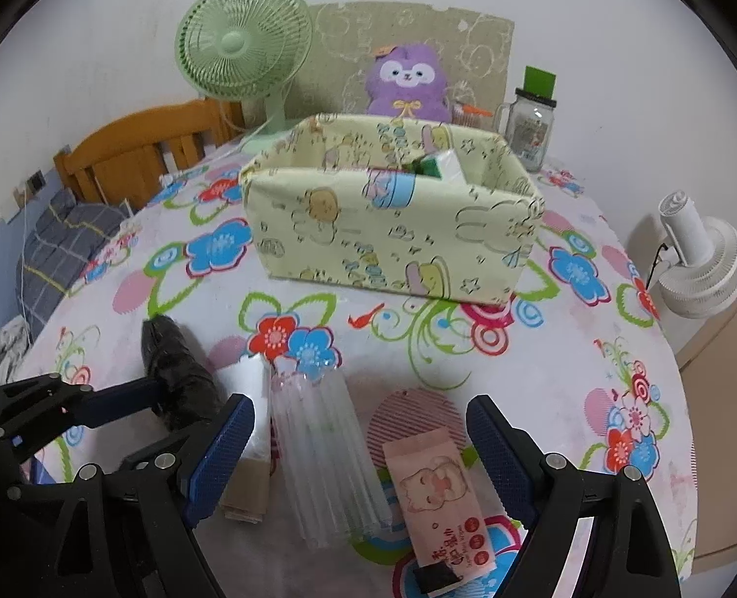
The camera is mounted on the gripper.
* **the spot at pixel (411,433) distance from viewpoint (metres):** 0.159
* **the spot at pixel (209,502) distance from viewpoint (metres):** 0.062
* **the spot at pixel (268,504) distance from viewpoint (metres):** 0.129
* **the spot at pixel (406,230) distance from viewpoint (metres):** 0.180
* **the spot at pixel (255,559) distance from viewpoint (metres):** 0.106
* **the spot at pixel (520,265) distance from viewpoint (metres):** 0.185
